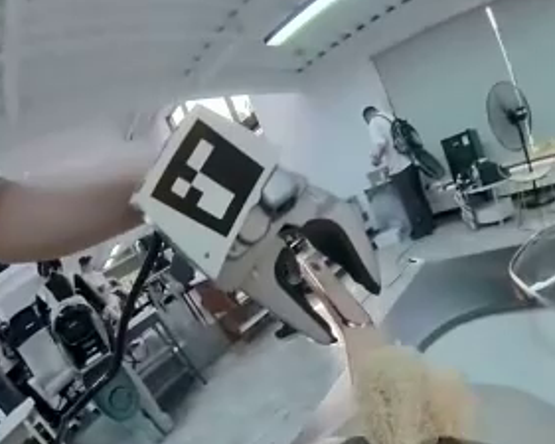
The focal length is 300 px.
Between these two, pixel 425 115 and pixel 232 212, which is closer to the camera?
pixel 232 212

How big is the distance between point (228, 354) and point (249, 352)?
0.365 meters

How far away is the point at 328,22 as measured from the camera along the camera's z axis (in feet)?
11.379

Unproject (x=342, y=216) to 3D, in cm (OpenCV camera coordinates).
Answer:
(5.2, -0.6, 24.6)

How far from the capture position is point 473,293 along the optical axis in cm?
30.9

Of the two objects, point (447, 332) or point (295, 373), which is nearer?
point (447, 332)

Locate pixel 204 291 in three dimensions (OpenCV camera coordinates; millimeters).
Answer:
(-790, 697, 3288)

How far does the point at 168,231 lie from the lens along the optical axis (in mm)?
184

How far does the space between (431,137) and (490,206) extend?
155.5 cm

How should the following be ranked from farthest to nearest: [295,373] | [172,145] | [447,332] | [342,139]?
[342,139] → [295,373] → [447,332] → [172,145]

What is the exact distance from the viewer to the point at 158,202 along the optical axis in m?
0.183

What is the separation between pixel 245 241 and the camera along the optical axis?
0.746 ft

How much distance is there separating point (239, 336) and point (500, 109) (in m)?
3.619

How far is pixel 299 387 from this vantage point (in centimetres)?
174.1

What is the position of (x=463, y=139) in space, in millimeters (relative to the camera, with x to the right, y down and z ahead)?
(1901, -1007, 2841)

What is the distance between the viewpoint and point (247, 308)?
3.174m

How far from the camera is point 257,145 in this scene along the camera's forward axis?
20.0cm

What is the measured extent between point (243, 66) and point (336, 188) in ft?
7.427

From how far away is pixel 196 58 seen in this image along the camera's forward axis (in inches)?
129.94

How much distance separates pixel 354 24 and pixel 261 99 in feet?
7.125

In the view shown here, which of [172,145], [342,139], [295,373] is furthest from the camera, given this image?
[342,139]

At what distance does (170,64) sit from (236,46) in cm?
69.6
